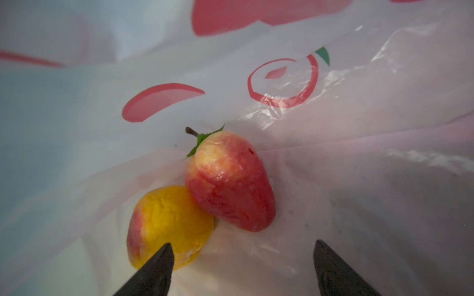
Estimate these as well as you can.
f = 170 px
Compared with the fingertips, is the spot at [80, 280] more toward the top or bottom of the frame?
bottom

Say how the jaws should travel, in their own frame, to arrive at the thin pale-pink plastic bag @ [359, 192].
7.5 cm to the right, then 2.2 cm up, then 2.0 cm forward

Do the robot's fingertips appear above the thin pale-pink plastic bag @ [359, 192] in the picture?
no

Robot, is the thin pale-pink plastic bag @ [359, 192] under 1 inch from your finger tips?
no

